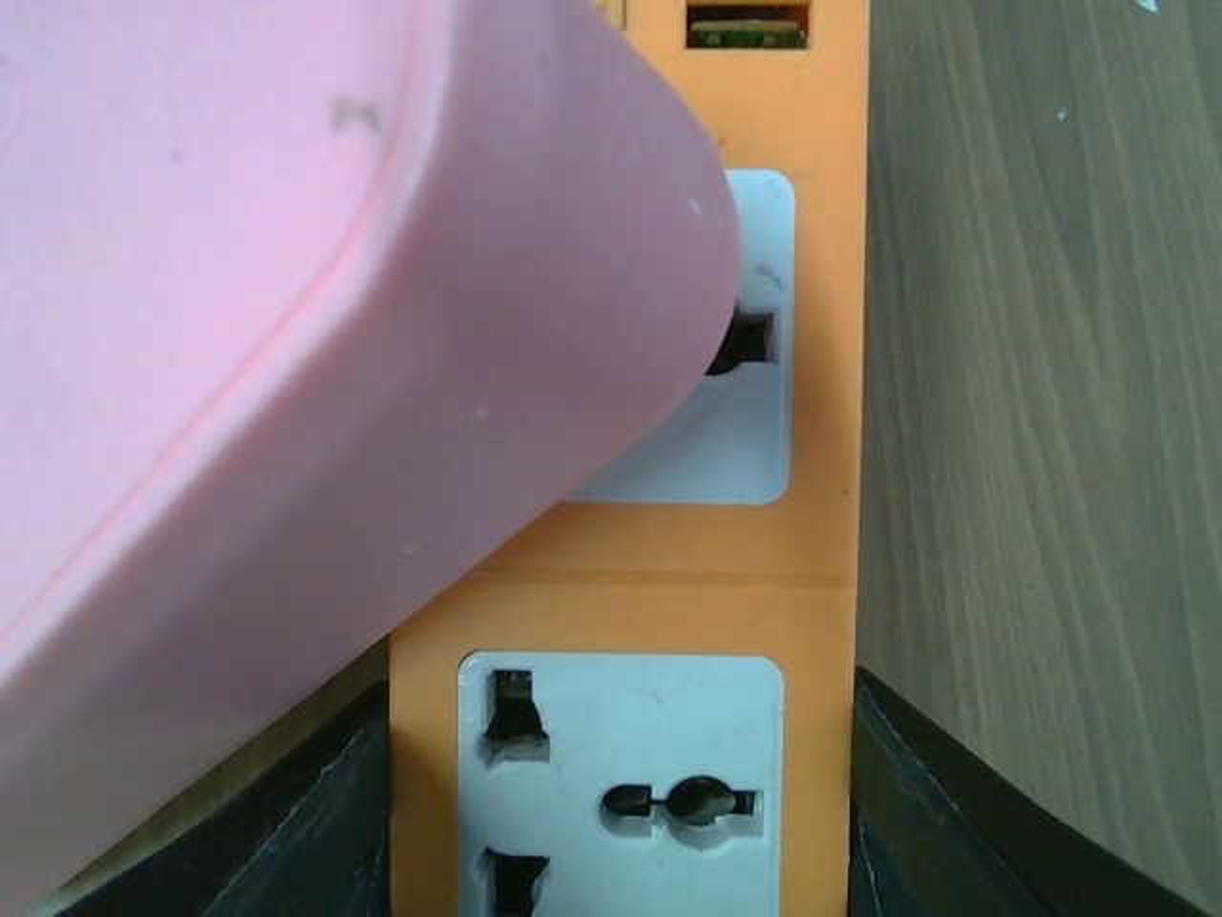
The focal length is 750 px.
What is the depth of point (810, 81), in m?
0.077
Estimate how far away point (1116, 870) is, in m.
0.051
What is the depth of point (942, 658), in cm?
12.8
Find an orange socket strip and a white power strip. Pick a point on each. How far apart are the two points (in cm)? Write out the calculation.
Orange socket strip: pixel (673, 581), depth ≈ 7.6 cm
White power strip: pixel (621, 774), depth ≈ 7.6 cm
Gap in the image plane ≈ 2.1 cm
Depth gap = 7.6 − 7.6 = 0.0 cm
Total distance = √(gap in the image plane² + depth gap²) = √(2.1² + 0.0²) = 2.1 cm
